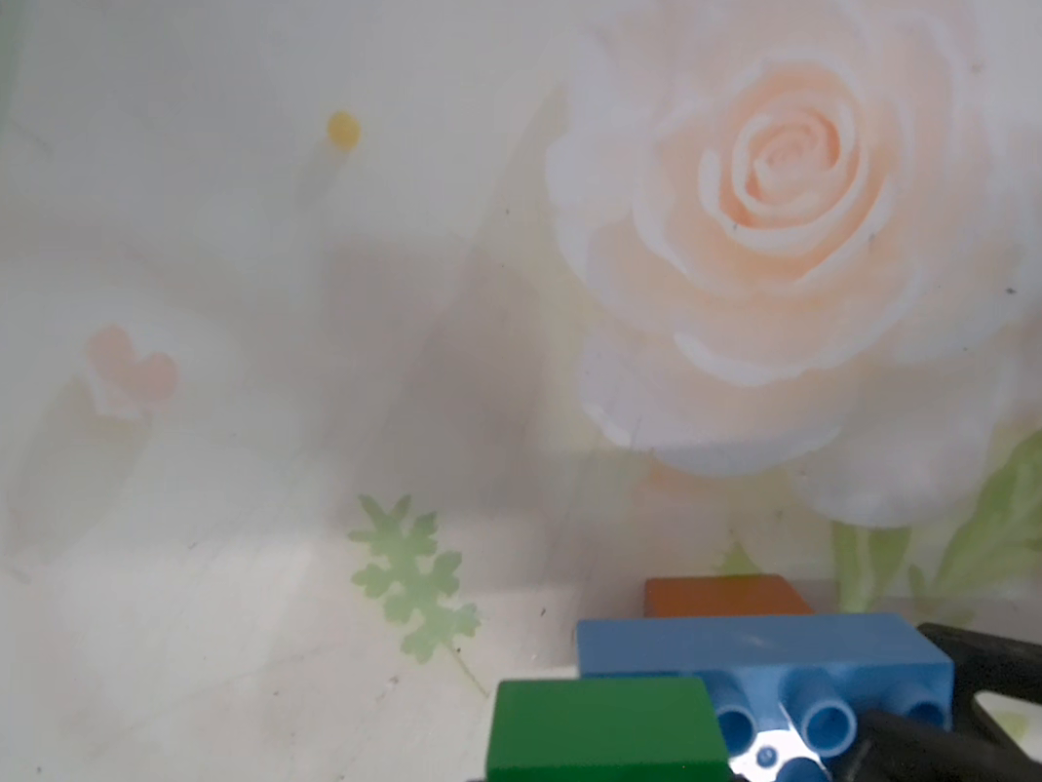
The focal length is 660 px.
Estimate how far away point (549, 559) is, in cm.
14.5
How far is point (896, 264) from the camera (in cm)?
14.3
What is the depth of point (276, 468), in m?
0.14
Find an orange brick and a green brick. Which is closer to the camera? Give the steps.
Orange brick: pixel (758, 592), depth ~ 14.4 cm
Green brick: pixel (608, 758), depth ~ 8.3 cm
Compare the depths: 8.3 < 14.4
Answer: green brick
